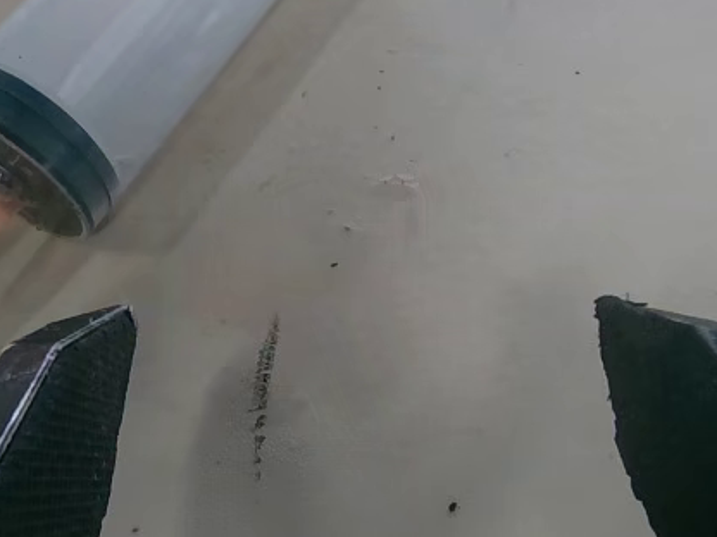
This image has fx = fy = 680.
Operator: Depth ordering question: the spot at pixel [97, 240] in front of the spot at pixel [381, 33] relative to the camera?
Robot: Yes.
Operator: Guess how far the spot at pixel [500, 2] is from the lens. A rough figure will do.
Robot: Around 16 cm.
Operator: how far away is the spot at pixel [578, 88] from the camera in this shot
A rough figure will do.
Robot: Approximately 15 cm.
Operator: Any idea how far the spot at pixel [490, 415] is from the spot at pixel [528, 143]? A rough figure will do.
Robot: Just about 6 cm.
Operator: How far off is the spot at pixel [490, 415] from whoever took this picture? A rough figure will do.
Robot: I'd estimate 12 cm.
